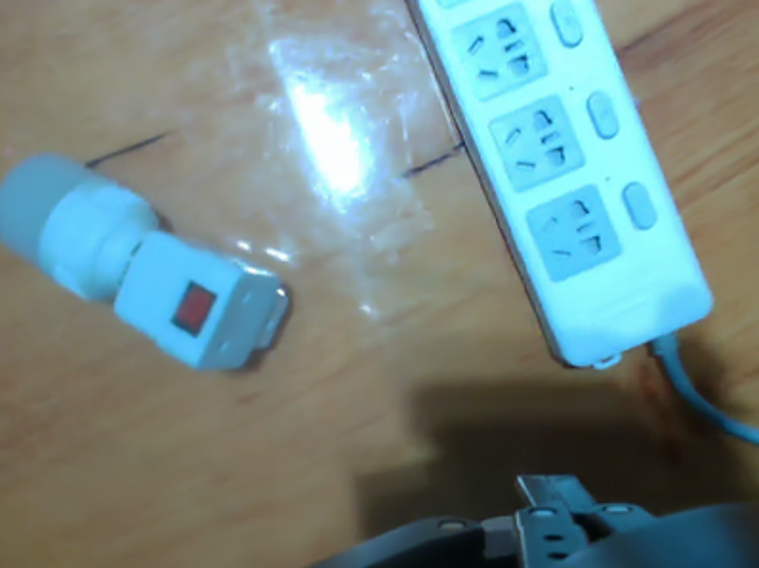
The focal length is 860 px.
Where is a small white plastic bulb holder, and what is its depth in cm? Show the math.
Location: (201, 300)
Opposite edges: (1, 185), (269, 342)
Apparent size = √((269 - 1)² + (342 - 185)²) = 311 px
True size ≈ 12.8 cm
Distance from the camera = focal length · true size / apparent size = 860 · 12.8 / 311 = 35.4 cm
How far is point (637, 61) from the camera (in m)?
0.403
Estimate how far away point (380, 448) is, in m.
0.411
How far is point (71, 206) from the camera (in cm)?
34.8
